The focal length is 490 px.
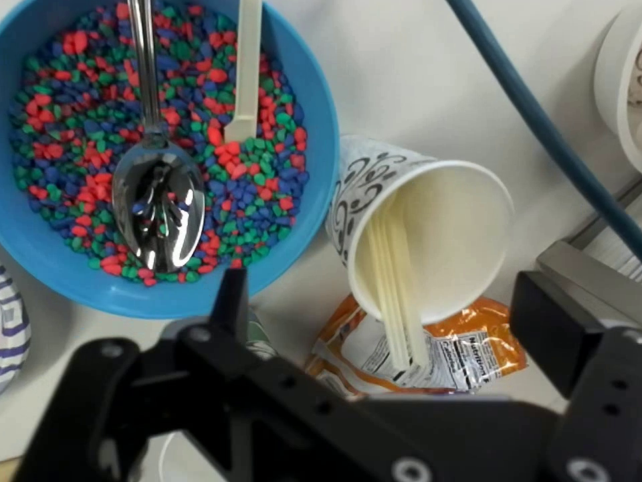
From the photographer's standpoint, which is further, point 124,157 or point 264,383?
point 124,157

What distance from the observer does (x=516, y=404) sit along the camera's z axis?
10.0cm

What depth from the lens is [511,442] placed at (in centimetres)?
8.8

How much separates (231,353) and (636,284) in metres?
0.337

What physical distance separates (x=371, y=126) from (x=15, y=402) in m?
0.308

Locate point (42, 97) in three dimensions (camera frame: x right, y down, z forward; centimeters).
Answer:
(-13.4, -6.9, 22.8)

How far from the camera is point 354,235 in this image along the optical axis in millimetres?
223

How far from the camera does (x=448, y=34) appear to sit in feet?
1.023

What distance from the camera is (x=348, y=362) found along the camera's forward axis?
0.347 m

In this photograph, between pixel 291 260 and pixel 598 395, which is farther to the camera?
pixel 291 260

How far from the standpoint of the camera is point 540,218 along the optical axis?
400mm

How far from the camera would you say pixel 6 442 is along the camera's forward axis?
33.8 centimetres

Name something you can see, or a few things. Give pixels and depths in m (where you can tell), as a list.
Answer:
- cup (465,221): 0.272 m
- spoon (158,201): 0.257 m
- cable (577,167)

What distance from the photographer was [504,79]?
219mm

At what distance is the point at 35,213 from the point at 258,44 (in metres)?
0.143

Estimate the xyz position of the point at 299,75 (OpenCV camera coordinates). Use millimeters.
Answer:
(-11, -83, 247)

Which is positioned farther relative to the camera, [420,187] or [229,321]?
[420,187]

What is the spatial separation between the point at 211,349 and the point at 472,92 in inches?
11.15
